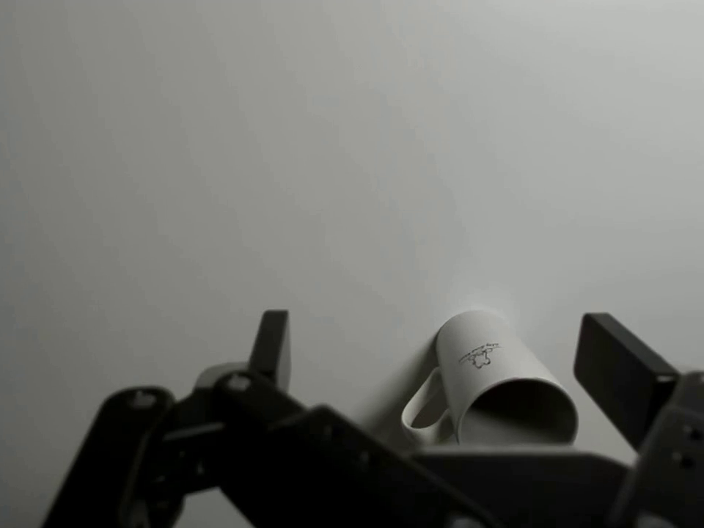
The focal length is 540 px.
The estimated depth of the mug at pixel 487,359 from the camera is 38.4 cm.
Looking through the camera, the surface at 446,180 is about 44.7 cm away.
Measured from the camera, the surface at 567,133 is 43.8 cm away.
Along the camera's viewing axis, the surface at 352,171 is 44.4 cm out.
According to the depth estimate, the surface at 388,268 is 46.7 cm from the camera.
